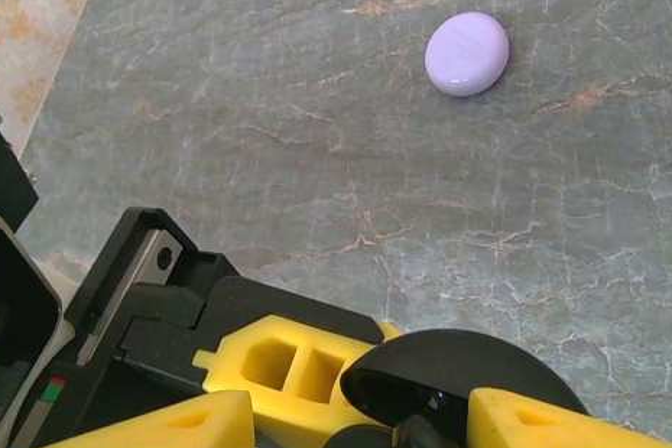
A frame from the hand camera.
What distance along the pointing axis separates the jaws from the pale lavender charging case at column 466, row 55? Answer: 25.5 centimetres
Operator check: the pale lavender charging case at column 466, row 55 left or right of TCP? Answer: right
